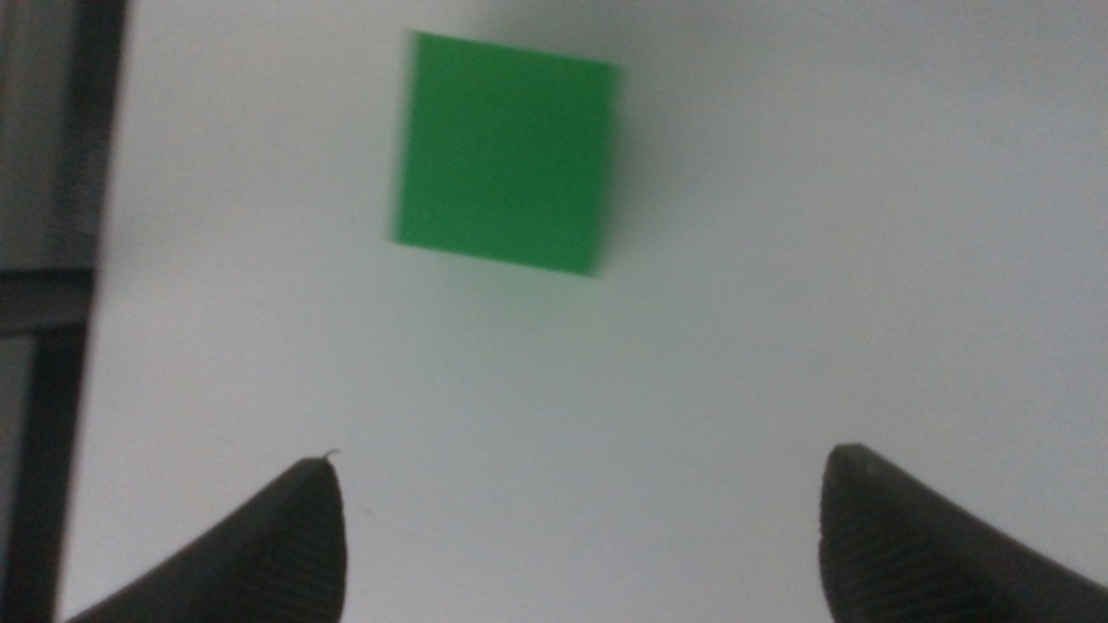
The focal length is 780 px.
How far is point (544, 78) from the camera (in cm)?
18.5
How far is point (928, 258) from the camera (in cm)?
23.1
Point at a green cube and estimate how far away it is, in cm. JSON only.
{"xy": [506, 153], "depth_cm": 18.6}
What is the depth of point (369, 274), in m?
0.235
